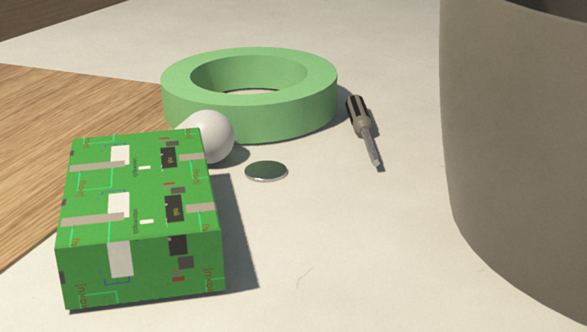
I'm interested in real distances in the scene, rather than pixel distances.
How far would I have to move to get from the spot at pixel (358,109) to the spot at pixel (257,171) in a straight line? 8.6 cm
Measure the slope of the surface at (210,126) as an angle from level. 44 deg
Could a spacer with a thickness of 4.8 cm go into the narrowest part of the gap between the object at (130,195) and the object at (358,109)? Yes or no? Yes
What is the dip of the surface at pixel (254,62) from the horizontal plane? 90 deg
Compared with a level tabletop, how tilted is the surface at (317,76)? 0 deg
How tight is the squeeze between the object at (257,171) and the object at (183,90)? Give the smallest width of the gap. 2.4 cm
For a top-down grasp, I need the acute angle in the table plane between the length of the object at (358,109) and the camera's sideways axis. 87 deg
